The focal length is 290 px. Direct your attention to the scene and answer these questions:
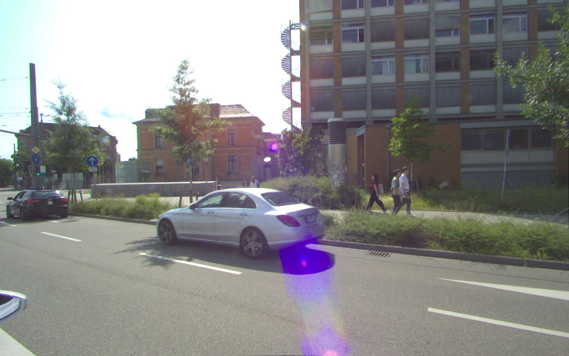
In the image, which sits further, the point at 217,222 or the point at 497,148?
the point at 497,148

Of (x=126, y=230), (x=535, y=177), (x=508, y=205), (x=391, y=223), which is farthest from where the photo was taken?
(x=535, y=177)

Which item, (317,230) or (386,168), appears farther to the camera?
(386,168)

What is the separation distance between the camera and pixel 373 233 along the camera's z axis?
7208 mm

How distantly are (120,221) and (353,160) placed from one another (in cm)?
1835

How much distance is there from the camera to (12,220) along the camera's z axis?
521 inches

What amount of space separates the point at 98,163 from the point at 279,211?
46.9ft

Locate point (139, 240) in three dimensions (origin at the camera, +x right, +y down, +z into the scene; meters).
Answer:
(-4.09, 1.54, 8.21)

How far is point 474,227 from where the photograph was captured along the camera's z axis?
6.22 m

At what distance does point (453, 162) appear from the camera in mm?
20007

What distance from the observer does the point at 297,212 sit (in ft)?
18.9

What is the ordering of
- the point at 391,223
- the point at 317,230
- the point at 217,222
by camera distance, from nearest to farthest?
the point at 317,230, the point at 217,222, the point at 391,223

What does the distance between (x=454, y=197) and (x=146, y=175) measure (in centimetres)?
3781

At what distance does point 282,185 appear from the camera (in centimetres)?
1712

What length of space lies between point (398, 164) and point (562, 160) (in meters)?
10.2

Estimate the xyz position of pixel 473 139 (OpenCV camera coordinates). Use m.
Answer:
(12.97, -2.87, 19.98)

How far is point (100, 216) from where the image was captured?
14.1 metres

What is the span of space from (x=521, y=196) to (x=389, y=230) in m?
8.82

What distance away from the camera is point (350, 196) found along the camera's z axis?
1395cm

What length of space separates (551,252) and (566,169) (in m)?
18.9

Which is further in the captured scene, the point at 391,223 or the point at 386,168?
the point at 386,168

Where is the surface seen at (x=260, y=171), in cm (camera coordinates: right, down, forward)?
(-412, -208, 5011)

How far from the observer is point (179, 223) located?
286 inches
